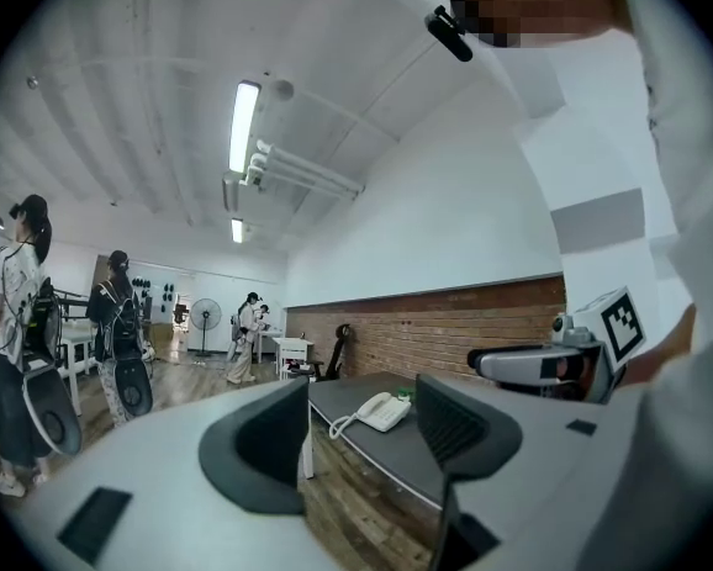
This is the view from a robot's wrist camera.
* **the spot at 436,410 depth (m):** 0.07
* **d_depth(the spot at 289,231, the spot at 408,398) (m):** 3.11
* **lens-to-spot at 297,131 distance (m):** 1.74
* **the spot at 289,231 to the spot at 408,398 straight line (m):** 4.03
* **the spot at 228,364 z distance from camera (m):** 3.49
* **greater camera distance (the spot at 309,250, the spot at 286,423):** spot at 309,250
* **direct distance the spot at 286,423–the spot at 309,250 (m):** 3.76
